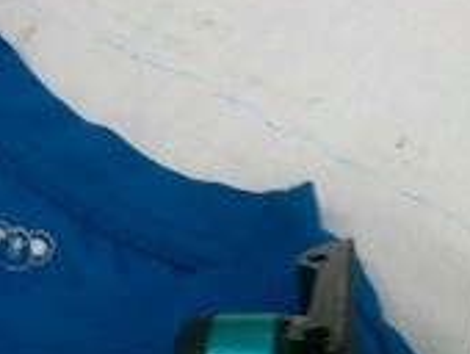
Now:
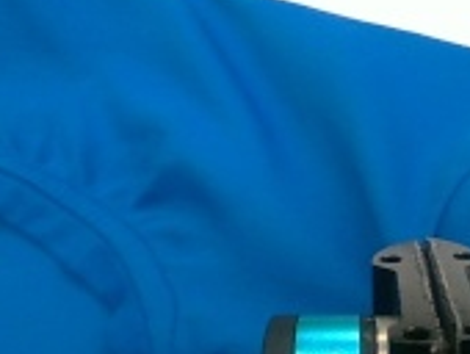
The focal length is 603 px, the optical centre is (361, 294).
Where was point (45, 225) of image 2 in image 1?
out of view
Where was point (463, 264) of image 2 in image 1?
moved
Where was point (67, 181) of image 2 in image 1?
out of view
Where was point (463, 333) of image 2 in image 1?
on the gripper
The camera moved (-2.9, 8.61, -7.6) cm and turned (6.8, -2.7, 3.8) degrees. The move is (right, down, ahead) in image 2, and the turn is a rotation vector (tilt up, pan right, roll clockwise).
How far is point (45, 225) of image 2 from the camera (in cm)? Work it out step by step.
Match in image 1: out of view, so can't triangulate
Depth ≈ 18.9 cm
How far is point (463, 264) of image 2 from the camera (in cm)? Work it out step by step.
Match in image 1: it moved, so can't triangulate
Depth ≈ 10.7 cm
